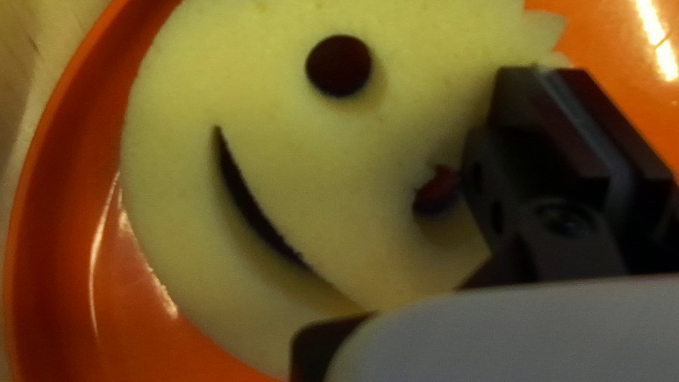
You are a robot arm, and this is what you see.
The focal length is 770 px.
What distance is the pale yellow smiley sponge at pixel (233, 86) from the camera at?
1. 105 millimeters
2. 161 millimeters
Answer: 2
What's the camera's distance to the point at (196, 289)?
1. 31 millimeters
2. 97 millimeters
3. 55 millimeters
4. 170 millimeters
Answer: 4
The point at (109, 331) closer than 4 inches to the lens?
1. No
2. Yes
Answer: 1
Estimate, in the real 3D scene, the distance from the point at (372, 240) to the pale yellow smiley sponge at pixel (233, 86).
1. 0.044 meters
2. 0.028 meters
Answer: 1
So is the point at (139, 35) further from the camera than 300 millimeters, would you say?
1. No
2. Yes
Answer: 1
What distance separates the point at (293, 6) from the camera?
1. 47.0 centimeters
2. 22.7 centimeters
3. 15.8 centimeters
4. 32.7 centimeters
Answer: 3
